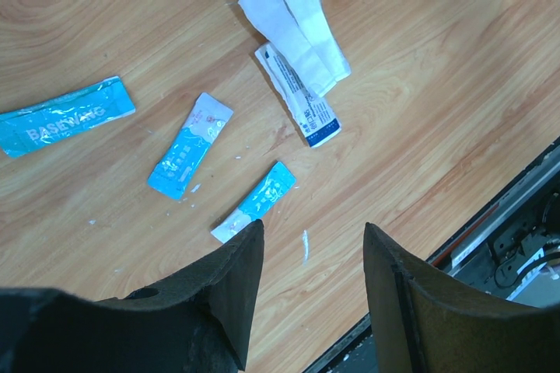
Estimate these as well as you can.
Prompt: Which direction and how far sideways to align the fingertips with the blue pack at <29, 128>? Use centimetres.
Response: 16.8 cm left

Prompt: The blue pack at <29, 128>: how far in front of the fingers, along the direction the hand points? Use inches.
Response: 2.8 in

